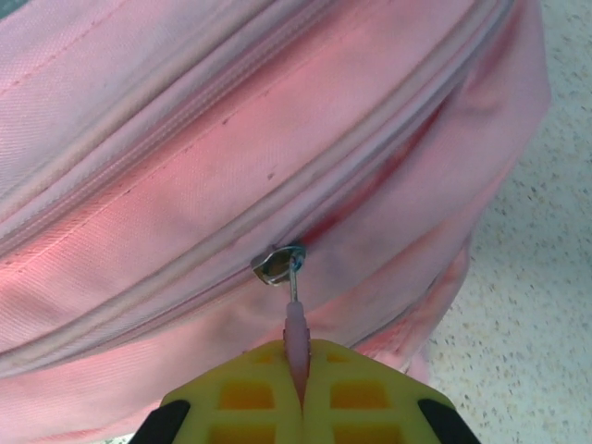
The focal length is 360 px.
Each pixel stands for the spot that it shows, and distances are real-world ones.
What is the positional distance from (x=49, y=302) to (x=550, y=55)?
301 millimetres

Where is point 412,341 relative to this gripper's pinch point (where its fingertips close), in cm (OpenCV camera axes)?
(6.3, 3.0, 10.9)

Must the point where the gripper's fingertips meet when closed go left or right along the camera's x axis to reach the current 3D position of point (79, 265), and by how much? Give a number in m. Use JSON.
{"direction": "left", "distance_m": 0.061}

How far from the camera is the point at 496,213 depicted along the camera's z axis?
0.224m

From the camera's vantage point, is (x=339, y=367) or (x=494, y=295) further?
(x=494, y=295)

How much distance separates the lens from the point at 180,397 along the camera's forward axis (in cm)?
6.4

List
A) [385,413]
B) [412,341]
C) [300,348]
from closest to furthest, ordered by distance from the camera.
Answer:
[385,413] → [300,348] → [412,341]

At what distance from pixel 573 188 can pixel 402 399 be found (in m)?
0.232

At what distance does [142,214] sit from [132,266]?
1.5 cm

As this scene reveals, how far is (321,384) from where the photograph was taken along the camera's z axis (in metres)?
0.069

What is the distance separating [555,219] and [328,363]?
216 mm

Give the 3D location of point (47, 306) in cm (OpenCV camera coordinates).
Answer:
(-6.9, 2.2, 9.9)

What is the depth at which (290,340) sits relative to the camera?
3.26 inches

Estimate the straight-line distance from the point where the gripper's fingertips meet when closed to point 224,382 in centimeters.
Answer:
2.8

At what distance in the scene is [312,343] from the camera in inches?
3.45

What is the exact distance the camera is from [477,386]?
0.215 metres

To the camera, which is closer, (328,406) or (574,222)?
(328,406)

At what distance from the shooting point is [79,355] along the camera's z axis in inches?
4.22

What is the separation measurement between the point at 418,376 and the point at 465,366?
0.096 feet

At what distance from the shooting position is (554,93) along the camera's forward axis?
0.231 metres

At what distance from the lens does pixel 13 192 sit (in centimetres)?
8.9

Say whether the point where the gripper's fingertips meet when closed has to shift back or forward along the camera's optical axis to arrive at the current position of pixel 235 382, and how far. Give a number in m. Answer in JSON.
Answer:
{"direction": "back", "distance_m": 0.022}

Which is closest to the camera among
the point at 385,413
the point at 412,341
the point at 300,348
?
the point at 385,413

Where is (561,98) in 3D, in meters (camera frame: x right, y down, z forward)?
(0.170, -0.082, 0.231)

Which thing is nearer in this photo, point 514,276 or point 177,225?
point 177,225

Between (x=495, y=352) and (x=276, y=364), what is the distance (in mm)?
193

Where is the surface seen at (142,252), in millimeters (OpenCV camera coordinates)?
(-43, 7, 101)
